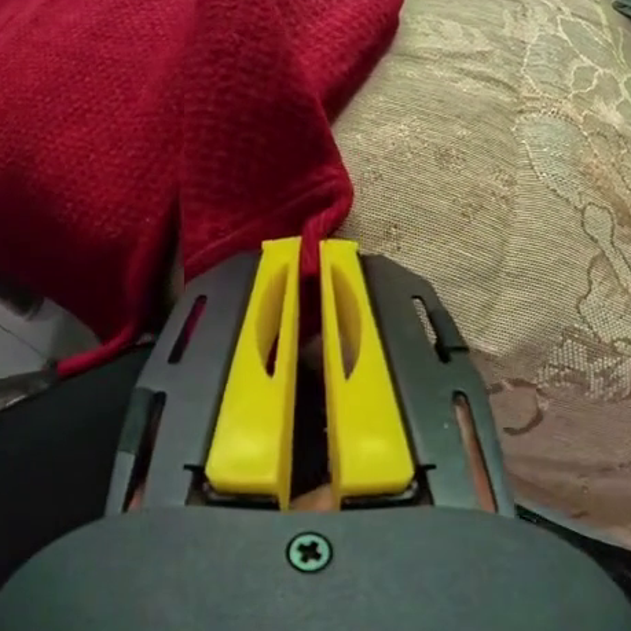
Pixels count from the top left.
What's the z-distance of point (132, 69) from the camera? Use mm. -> 207
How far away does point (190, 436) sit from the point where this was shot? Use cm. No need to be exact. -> 7
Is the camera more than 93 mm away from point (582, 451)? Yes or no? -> Yes
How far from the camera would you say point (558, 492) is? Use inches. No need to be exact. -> 9
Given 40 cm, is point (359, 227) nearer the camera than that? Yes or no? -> Yes
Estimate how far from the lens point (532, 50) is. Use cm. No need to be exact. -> 21
